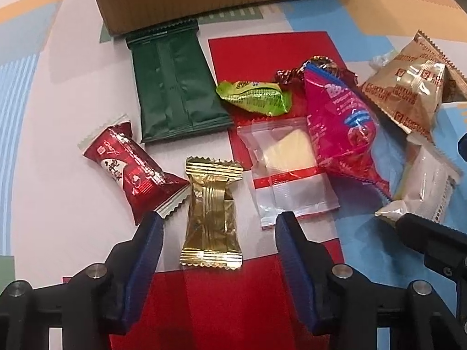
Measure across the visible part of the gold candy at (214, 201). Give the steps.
True size ≈ 5.5 cm
Endpoints: (210, 266), (217, 160)
Apparent size = sqrt((217 - 210)^2 + (266 - 160)^2) = 106 px
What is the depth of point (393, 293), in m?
0.062
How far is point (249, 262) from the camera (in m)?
0.131
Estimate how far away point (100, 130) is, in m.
0.159
